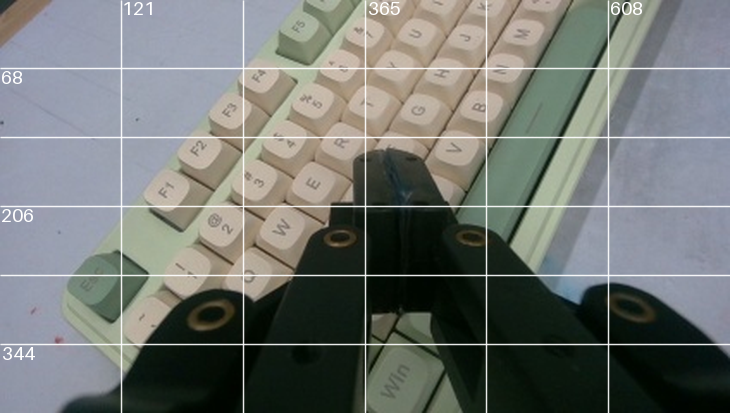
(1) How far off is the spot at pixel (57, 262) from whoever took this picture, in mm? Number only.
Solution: 181
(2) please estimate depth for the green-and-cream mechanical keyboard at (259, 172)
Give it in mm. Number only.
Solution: 133
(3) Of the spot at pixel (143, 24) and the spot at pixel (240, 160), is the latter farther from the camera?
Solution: Nope
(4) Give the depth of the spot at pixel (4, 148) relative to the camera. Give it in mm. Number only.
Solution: 226
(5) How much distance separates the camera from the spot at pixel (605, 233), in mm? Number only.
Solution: 133
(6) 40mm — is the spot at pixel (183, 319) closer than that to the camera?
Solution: Nope
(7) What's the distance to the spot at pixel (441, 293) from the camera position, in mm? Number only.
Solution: 84
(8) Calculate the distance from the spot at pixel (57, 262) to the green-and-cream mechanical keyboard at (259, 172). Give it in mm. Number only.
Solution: 128
